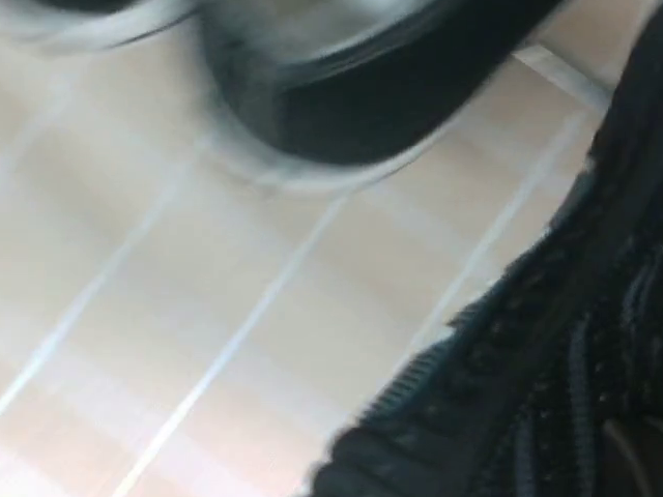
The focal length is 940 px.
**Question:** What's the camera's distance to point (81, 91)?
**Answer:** 32.8 centimetres

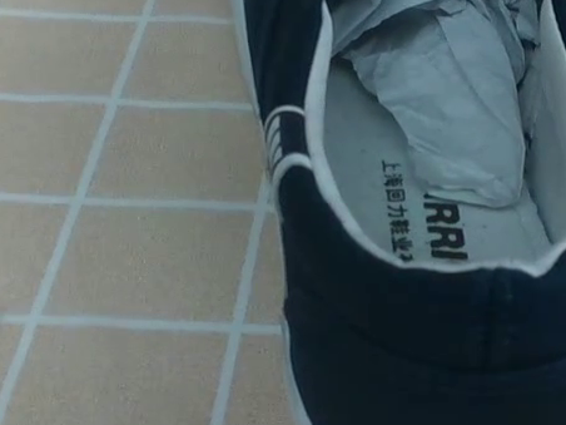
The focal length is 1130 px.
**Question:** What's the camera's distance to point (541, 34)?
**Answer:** 24.6 centimetres

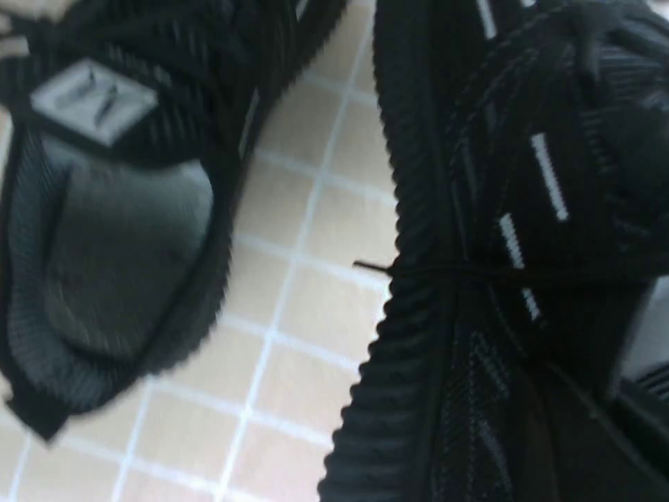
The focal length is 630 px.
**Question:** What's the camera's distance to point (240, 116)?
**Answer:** 22.4 centimetres

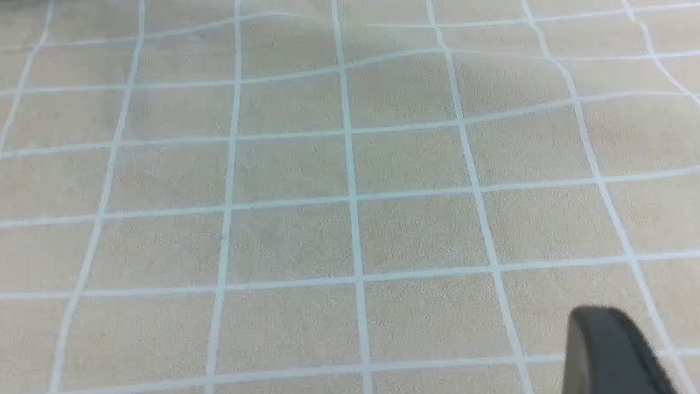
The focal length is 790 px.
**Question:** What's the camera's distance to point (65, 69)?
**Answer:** 36.9 centimetres

